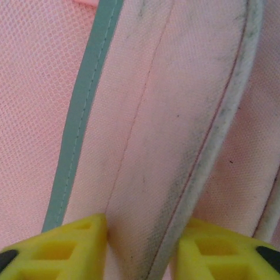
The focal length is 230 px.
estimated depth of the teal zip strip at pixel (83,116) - 0.10 metres.
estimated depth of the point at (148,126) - 0.08 metres.
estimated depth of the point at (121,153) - 0.09 metres.
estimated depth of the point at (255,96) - 0.10 metres.
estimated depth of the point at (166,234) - 0.07 metres.
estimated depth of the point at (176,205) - 0.07 metres.
